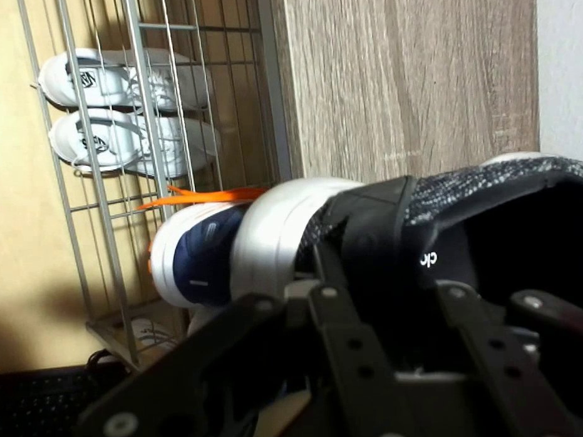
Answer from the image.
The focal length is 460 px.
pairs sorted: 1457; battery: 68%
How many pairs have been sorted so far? 1457 pairs
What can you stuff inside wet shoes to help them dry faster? Crumpled newspaper
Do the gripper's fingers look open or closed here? The gripper looks open, with its black fingers spread apart.
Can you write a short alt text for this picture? A robot gripper's black fingers reach toward a dark shoe with a white sole, beside a wire rack of shoes and a wood-grain panel.
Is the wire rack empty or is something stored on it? Shoes are stored on it
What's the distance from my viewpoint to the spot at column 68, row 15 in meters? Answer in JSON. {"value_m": 0.72}
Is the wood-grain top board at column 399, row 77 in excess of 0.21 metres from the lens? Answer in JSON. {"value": true}
